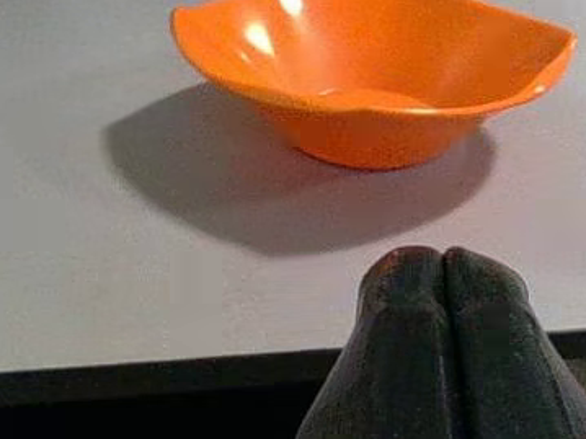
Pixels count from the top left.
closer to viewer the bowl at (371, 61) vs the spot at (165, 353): spot at (165, 353)
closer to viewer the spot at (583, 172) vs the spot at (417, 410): spot at (417, 410)
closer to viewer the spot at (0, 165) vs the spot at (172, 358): spot at (172, 358)
